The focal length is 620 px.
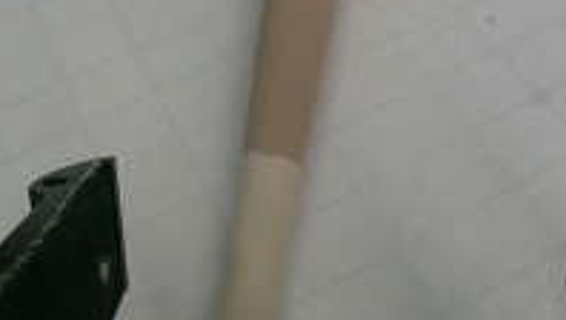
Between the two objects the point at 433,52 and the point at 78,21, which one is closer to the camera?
the point at 433,52

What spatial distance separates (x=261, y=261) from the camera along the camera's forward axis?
0.155m

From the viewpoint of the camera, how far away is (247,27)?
196 mm

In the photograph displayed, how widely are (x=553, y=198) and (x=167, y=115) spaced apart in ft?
0.352

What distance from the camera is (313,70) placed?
178mm

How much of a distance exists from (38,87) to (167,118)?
45 millimetres

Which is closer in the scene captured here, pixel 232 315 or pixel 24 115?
pixel 232 315

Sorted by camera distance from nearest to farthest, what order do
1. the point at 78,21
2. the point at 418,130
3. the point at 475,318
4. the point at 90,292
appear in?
the point at 90,292 < the point at 475,318 < the point at 418,130 < the point at 78,21

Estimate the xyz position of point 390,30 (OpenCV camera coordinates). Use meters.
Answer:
(0.033, -0.040, 0.190)

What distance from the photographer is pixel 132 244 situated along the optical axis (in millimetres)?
162

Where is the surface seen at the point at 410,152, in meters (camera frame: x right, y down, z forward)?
(0.034, -0.002, 0.167)

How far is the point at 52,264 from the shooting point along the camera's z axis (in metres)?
0.078

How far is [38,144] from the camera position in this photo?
7.14 inches

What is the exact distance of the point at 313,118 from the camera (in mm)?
175

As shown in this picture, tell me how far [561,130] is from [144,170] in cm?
11.4

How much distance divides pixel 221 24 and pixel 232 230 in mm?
72

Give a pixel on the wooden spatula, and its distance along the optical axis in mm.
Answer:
(275, 155), 168 mm

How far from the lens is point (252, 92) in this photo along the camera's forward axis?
17.8 centimetres
